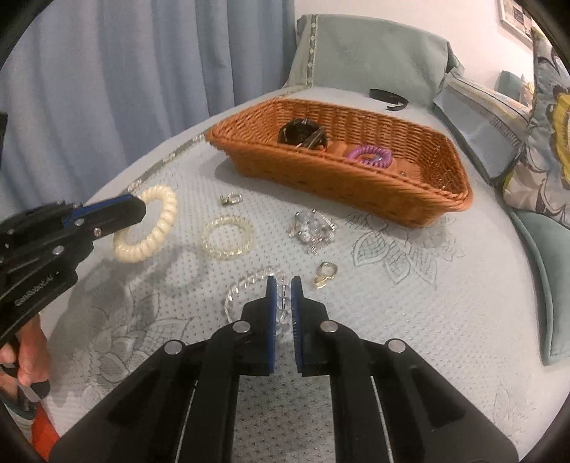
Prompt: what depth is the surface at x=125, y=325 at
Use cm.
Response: 13.4cm.

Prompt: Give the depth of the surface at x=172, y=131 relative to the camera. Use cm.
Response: 53.4cm.

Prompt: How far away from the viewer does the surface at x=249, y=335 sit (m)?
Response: 0.075m.

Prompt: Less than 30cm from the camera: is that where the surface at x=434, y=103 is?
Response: No.

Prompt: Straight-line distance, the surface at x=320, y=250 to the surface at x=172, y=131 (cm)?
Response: 58.6cm.

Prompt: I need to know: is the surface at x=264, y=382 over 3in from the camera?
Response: Yes.

